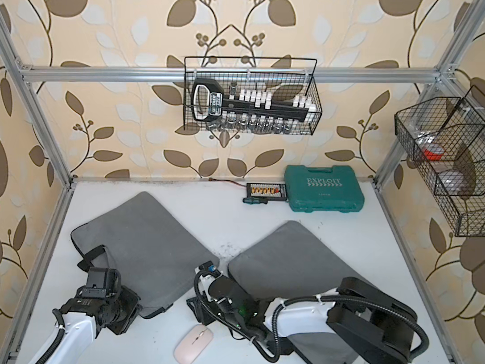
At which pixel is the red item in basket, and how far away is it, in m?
(432, 151), 0.821 m
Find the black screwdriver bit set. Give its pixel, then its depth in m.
(256, 193), 1.174 m
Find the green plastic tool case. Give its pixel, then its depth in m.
(337, 189), 1.143 m
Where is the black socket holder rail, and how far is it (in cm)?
(208, 103), 86.8 cm
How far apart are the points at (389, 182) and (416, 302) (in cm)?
48.5
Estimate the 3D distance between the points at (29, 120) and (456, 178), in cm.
121.4
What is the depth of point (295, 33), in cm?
86.6
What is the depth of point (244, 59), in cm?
92.0
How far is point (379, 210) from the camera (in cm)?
114.4
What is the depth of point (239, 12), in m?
0.828
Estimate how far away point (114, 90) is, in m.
0.996
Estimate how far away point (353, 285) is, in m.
0.524
